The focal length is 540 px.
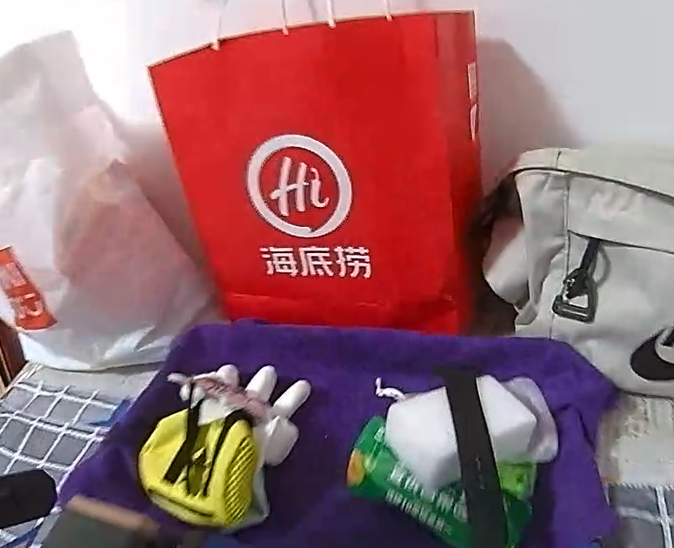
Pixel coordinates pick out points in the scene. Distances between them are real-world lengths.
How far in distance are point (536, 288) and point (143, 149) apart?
43.6 cm

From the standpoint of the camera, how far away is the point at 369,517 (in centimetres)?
31.6

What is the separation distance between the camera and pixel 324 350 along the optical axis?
0.442m

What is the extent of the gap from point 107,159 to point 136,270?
0.108m

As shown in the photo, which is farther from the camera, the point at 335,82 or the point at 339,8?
the point at 339,8

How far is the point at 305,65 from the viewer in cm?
35.6

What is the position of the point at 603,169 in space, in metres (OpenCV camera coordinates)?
(0.179, -0.081, 0.336)

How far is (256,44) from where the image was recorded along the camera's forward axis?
360mm

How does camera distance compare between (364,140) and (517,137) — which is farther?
(517,137)

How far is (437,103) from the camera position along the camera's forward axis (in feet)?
1.119

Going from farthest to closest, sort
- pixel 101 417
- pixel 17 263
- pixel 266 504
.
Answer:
pixel 101 417
pixel 17 263
pixel 266 504

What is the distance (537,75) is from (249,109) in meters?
0.239

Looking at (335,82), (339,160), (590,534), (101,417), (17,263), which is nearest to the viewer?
(590,534)

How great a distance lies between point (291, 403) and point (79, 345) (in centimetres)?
23.5

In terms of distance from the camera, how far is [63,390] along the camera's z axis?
1.631ft

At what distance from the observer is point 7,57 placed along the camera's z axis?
0.342 m

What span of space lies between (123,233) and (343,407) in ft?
0.818

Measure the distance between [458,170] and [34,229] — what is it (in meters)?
0.342

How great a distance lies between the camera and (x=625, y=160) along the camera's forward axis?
0.335 meters

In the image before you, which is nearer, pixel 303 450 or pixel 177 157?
pixel 303 450

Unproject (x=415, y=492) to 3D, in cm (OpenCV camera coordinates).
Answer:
(4.7, 13.2, 30.4)

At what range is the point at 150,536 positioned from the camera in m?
0.272

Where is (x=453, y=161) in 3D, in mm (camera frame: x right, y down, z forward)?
(81, -83, 374)
